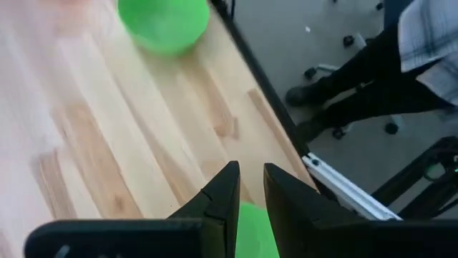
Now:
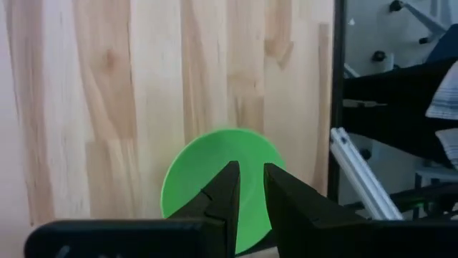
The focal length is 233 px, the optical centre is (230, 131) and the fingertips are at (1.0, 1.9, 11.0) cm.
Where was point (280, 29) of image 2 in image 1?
[222, 115]
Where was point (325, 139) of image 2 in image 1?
[300, 166]
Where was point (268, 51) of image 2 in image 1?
[221, 134]
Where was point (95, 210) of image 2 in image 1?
out of view
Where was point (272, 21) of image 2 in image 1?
[213, 114]
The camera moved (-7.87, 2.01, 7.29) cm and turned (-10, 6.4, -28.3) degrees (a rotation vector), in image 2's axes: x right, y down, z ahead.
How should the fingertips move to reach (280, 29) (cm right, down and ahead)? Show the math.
Match in image 1: (222, 115)
Lens distortion: small
Without the rotation = (222, 115) rotated by (10, -6.4, 28.3) degrees = (215, 66)
Disparity in x = 215 - 280 = -65 px
Pixels from centre = 215 - 230 = -15 px
Depth = (focal length * move right - pixels from centre * move ahead) / disparity = (233 * (-7.87) - (-15) * 7.29) / (-65) = (-1833.71 - (-109.35)) / (-65) = -1724.36 / (-65) = 26.5 cm
Right of the camera = (x - centre x) * depth / focal length = (280 - 230) * 26.5 / 233 = 5.7 cm
Down from the camera = (y - centre y) * depth / focal length = (29 - 131) * 26.5 / 233 = -11.6 cm
Offset = (right, down, depth) - fingertips = (5.7, -11.6, 26.5) - (1.0, 1.9, 11.0) = (4.7, -13.5, 15.5) cm
Between the fingers? no
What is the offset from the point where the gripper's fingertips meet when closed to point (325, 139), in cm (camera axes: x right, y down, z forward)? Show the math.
Match in image 1: (300, 166)
Lens distortion: small
Without the rotation = (300, 166) rotated by (10, -6.4, 28.3) degrees = (258, 148)
Disparity in x = 258 - 325 = -67 px
Pixels from centre = 258 - 230 = 28 px
Depth = (focal length * move right - pixels from centre * move ahead) / disparity = (233 * (-7.87) - 28 * 7.29) / (-67) = (-1833.71 - 204.12) / (-67) = -2037.83 / (-67) = 30.4 cm
Right of the camera = (x - centre x) * depth / focal length = (325 - 230) * 30.4 / 233 = 12.4 cm
Down from the camera = (y - centre y) * depth / focal length = (139 - 131) * 30.4 / 233 = 1.0 cm
Offset = (right, down, depth) - fingertips = (12.4, 1.0, 30.4) - (1.0, 1.9, 11.0) = (11.4, -0.9, 19.4) cm
Between the fingers? no
